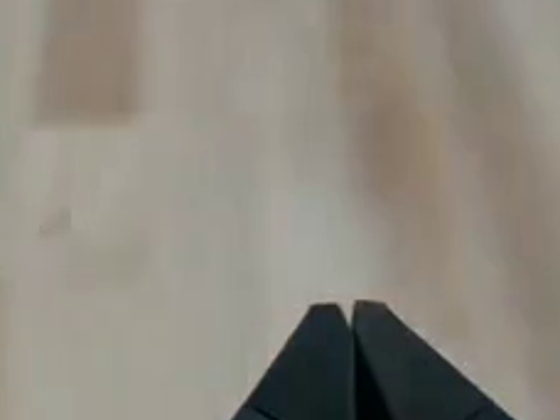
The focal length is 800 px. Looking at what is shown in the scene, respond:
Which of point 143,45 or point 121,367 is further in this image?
point 143,45

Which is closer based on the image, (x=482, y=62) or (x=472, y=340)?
(x=472, y=340)

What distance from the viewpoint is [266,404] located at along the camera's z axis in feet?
0.244

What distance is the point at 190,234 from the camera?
1.045ft

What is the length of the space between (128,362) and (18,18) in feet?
0.618

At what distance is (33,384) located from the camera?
0.282 m

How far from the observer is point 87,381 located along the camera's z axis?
28.4cm

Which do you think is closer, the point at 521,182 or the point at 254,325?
the point at 254,325

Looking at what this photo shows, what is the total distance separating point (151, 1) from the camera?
0.389 m

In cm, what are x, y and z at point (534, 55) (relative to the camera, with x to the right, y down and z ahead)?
(11.9, -7.3, 37.8)

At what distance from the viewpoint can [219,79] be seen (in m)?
0.363

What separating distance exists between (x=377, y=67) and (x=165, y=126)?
0.102m

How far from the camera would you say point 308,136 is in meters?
0.347

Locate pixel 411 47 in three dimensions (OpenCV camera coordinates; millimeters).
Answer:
(61, -76, 378)

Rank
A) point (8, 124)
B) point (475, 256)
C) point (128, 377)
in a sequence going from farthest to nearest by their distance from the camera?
point (8, 124) > point (475, 256) > point (128, 377)

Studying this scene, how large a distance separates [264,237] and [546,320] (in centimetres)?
11.2

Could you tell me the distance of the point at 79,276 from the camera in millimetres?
306

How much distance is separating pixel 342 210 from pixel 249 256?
4.4 centimetres

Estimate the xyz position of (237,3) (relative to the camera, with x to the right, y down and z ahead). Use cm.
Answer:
(-2.2, -10.1, 39.0)

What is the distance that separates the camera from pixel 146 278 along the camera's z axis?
0.307 metres

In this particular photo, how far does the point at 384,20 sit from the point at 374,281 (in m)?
0.142

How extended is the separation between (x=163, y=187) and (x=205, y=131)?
1.34 inches

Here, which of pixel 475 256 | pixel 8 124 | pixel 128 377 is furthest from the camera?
pixel 8 124
